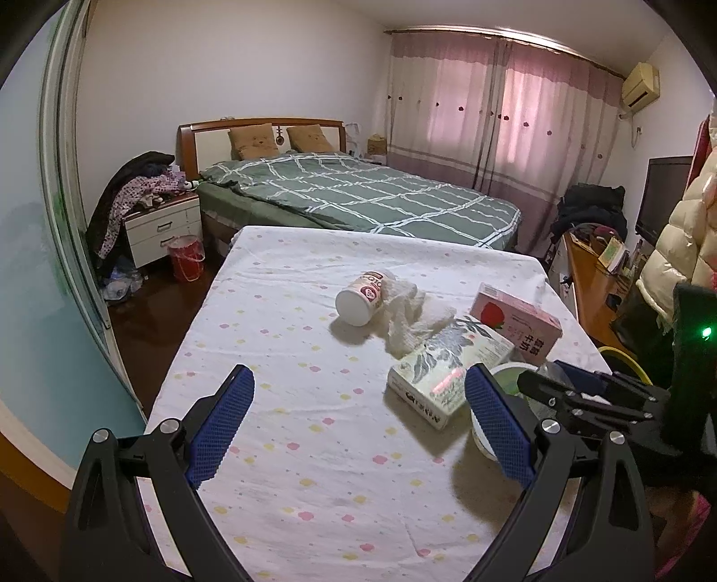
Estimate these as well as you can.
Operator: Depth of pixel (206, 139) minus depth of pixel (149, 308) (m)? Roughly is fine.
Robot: approx. 0.4m
